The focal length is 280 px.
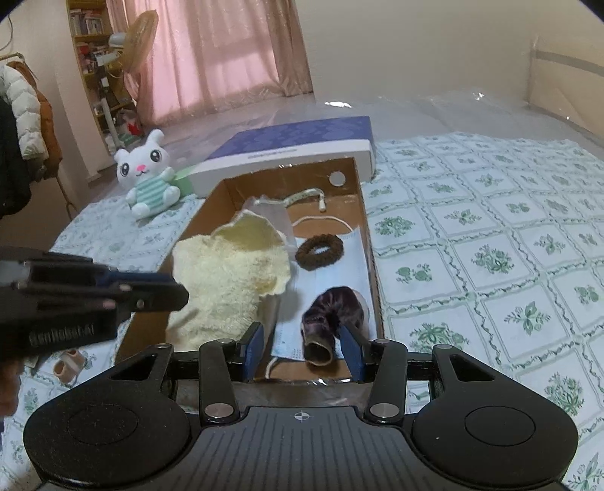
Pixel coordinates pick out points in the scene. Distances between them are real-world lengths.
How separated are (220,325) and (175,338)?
1.67 inches

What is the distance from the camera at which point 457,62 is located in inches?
37.43

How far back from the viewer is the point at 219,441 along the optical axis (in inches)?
1.82

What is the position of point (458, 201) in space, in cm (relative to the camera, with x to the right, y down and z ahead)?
(22.9, -8.7, 36.1)

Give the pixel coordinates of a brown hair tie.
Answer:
(319,251)

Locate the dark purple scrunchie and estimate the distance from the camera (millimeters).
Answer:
(328,315), 218 millimeters

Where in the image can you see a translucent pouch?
[274,215]

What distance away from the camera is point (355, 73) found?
3.478 feet

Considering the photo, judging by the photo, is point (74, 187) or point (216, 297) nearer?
point (216, 297)

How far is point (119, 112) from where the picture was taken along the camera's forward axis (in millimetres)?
1602

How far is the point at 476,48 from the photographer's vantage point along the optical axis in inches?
34.63

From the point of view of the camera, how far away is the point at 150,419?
0.05 m

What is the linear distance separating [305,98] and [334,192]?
1.32 meters

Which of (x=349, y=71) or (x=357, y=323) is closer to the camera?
(x=357, y=323)

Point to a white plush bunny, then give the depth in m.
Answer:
(147,181), 0.508 m

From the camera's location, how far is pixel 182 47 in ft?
4.92

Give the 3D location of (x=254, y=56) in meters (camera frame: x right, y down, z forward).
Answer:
(-0.327, -1.444, 1.593)

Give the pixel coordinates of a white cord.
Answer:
[311, 192]

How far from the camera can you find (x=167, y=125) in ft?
6.14

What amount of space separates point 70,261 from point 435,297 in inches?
12.13

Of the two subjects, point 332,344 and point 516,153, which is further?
point 516,153

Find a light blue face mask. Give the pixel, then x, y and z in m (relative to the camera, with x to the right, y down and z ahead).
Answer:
(340,264), at (0.043, 0.004, 0.310)

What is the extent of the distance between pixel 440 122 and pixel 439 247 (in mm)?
607
